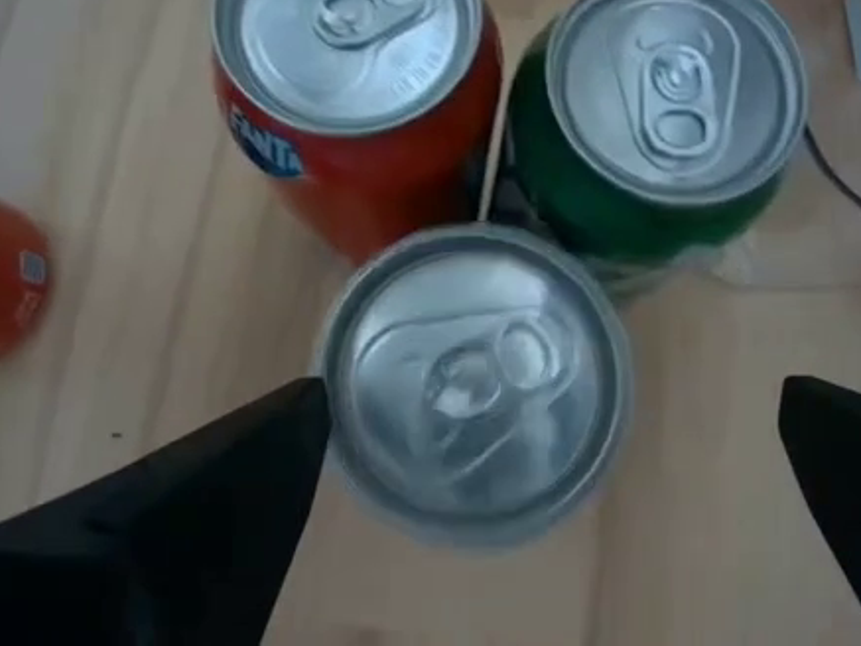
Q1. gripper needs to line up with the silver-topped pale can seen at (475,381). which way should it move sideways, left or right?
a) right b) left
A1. b)

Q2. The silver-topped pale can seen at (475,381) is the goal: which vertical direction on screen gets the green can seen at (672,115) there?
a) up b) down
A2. b)

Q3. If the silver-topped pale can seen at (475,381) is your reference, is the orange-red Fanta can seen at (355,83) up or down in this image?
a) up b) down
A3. a)

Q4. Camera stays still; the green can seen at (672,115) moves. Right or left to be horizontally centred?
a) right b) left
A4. b)

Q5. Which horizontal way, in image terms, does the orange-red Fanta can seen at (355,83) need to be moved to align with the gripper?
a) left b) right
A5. b)

